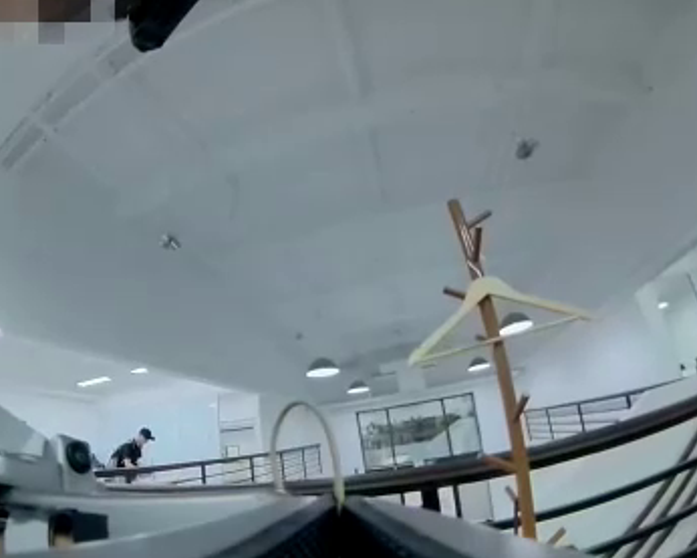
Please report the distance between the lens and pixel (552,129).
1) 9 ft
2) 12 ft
1
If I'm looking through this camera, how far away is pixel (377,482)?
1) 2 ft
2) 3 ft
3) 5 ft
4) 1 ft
2
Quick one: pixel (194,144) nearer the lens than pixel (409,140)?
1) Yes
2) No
1
